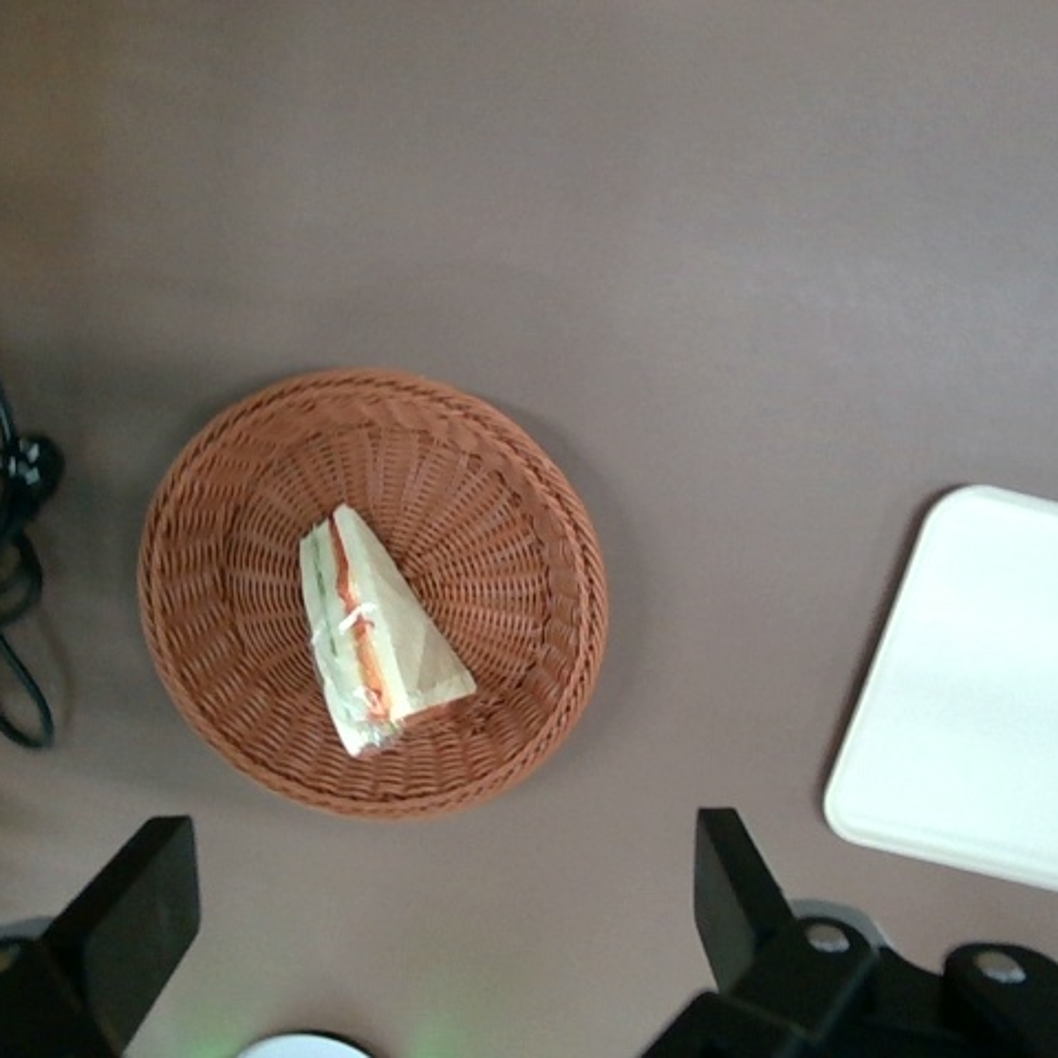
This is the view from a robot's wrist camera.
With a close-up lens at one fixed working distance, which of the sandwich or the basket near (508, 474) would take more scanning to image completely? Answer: The basket.
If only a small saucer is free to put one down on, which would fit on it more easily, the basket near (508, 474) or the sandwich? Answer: The sandwich.
